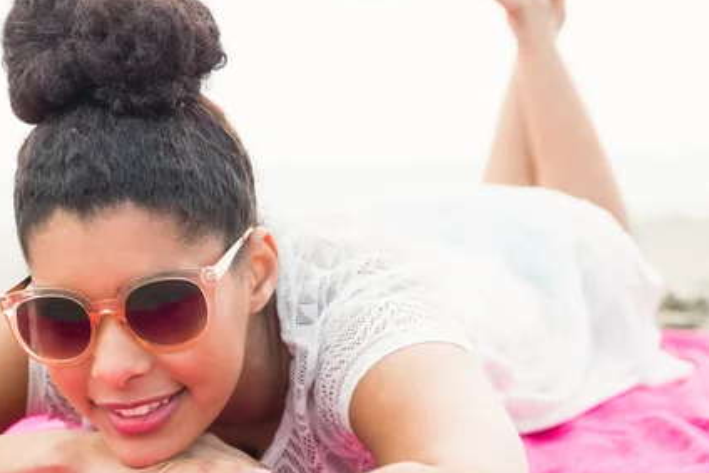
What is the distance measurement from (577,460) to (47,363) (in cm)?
161

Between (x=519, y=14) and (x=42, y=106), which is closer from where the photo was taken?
(x=42, y=106)

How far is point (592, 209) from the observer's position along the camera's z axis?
13.8ft

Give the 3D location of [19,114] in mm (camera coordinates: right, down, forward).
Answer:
(-724, -264, 2433)

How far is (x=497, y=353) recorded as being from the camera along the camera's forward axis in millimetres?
3444

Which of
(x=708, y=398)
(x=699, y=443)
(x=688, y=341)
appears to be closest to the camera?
(x=699, y=443)

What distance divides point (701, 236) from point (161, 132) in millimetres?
7204

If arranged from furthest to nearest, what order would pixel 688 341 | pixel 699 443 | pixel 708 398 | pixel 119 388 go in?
pixel 688 341
pixel 708 398
pixel 699 443
pixel 119 388

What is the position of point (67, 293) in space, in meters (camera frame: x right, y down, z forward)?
(-0.57, 0.11, 2.23)

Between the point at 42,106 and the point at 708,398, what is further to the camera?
the point at 708,398

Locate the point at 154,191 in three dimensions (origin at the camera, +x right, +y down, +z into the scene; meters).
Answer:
(-0.40, -0.09, 2.25)

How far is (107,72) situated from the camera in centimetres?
228

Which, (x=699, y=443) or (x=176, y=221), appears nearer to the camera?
(x=176, y=221)

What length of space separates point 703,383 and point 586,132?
1061 mm

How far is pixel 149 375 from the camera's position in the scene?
2278mm

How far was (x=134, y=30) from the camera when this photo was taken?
226 centimetres

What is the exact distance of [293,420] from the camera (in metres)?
2.71

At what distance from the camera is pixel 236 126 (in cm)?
256

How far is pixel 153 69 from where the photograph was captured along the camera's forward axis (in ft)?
7.56

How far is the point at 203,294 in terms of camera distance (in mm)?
2279

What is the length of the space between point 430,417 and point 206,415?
1.67ft

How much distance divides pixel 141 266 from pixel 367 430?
627mm

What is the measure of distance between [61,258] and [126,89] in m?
0.37
